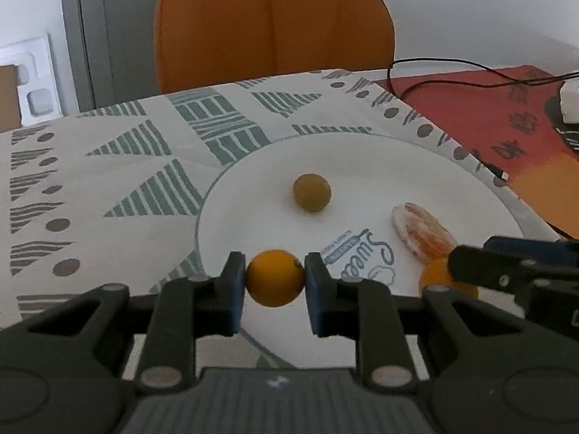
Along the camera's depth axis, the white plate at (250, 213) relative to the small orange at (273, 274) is farther.
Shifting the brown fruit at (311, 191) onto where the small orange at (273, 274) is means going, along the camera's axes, 25 millimetres left, 21 millimetres down and 141 millimetres back.
